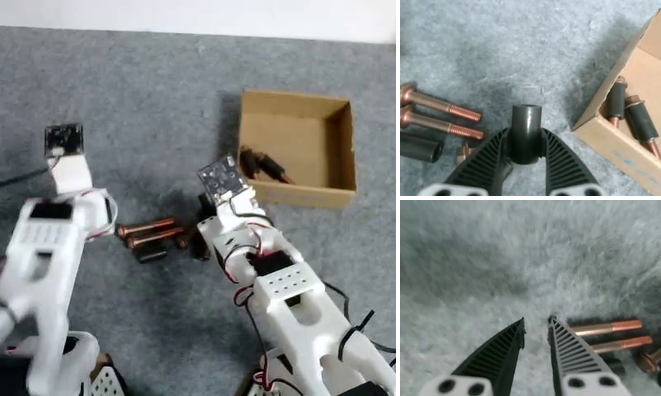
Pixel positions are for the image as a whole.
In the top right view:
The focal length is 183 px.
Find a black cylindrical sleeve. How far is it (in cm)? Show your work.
Pixel: (526, 122)
Edges: (508, 134), (541, 134)
Apparent span = 541 - 508 = 33 px
True span ≈ 2.2 cm
Depth = focal length · true span / apparent span = 183 · 2.2 / 33 = 12.2 cm
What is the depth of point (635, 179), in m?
0.159
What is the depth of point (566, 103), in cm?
18.2
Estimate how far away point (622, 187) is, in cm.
15.9
